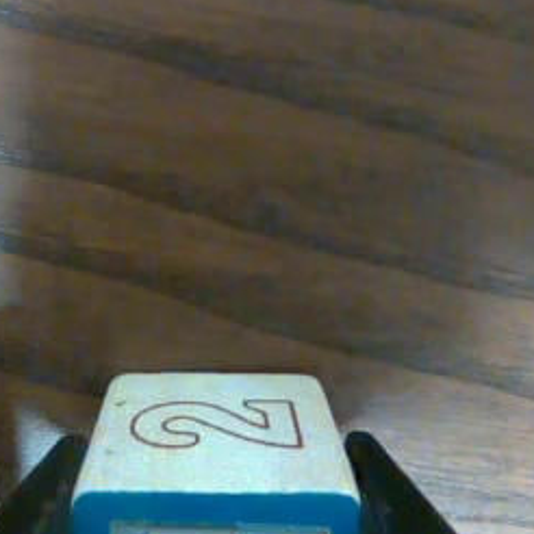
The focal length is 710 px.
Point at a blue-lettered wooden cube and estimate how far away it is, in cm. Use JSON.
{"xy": [218, 496], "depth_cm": 7.2}
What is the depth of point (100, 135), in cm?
9.3
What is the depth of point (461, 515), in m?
0.109
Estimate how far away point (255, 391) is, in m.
0.095
